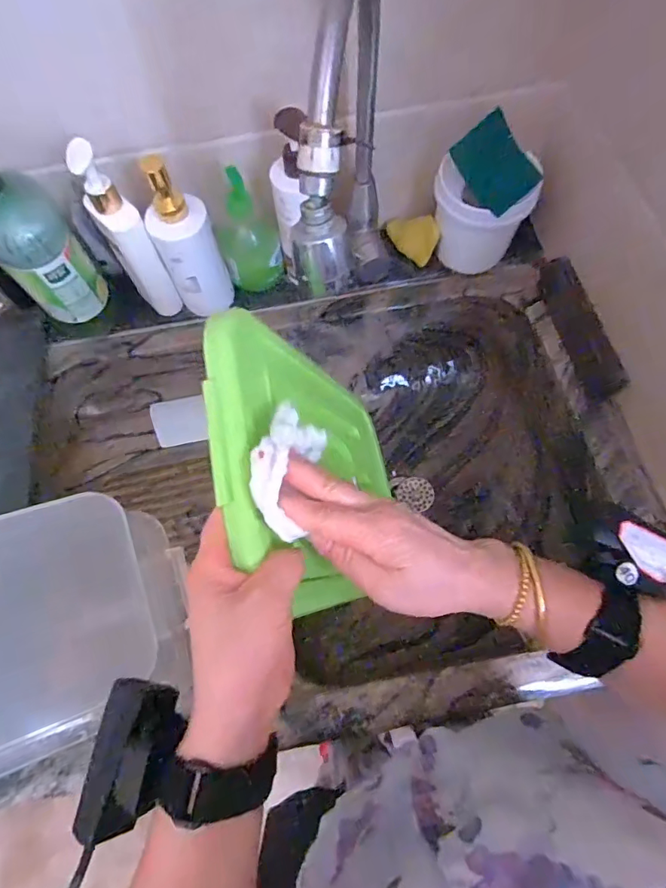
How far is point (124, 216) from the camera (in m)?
0.568
